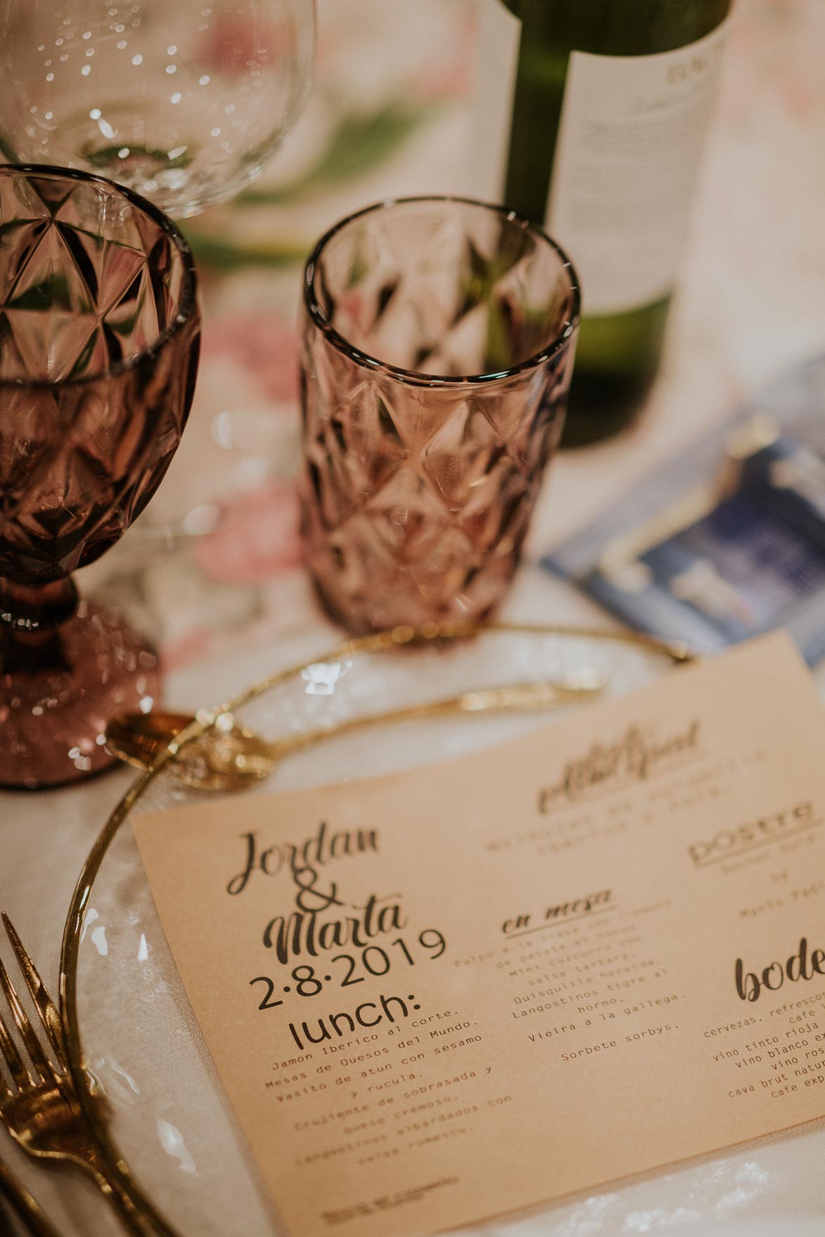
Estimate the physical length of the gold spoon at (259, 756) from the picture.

~13.5 centimetres

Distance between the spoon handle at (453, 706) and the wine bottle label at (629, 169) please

~16.5 centimetres

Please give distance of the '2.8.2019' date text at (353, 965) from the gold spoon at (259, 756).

~6.6 centimetres

